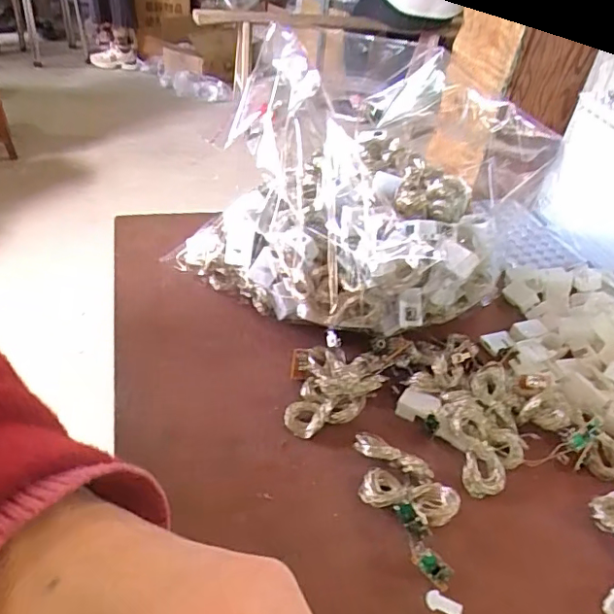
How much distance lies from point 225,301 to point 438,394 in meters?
0.177

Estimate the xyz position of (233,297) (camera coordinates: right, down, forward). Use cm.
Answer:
(-5.8, -0.7, 43.0)

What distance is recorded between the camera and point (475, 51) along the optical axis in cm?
119.2

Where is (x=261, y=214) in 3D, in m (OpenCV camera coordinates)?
(-0.032, -0.066, 0.390)

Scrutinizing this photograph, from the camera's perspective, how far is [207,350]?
0.384m

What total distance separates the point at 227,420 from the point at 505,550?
177 mm

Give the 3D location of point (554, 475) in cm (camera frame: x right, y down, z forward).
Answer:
(15.3, 10.4, 33.8)

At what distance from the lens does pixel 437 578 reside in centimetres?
27.4

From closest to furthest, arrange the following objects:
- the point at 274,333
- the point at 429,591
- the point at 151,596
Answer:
1. the point at 151,596
2. the point at 429,591
3. the point at 274,333

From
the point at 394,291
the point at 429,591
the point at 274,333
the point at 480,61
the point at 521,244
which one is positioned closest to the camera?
the point at 429,591

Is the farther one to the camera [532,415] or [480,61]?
[480,61]

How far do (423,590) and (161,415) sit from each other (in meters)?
0.179

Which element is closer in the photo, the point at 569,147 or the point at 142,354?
the point at 142,354

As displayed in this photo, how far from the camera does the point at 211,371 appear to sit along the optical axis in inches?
14.62

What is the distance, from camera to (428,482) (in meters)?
0.310

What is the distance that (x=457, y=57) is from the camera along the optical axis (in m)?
1.208

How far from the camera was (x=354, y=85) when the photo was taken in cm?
45.1

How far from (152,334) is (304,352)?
113 millimetres

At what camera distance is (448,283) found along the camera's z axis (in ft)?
1.160

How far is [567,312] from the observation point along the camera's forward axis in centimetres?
44.3

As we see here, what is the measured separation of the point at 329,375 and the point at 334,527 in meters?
0.102

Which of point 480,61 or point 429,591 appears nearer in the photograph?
point 429,591

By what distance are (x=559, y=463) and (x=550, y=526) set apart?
1.72 inches
